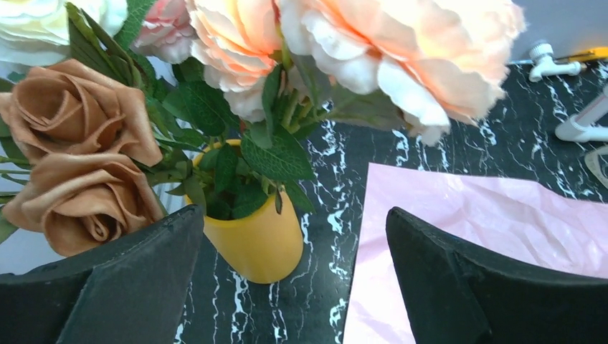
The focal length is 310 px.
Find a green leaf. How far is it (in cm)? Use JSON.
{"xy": [282, 163], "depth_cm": 16.8}
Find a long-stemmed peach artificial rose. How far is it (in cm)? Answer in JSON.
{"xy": [72, 112], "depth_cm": 11.4}
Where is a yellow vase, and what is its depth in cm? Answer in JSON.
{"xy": [258, 243], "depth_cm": 30.8}
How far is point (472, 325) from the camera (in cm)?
7.7
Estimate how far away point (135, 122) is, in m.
0.125
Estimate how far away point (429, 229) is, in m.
0.110
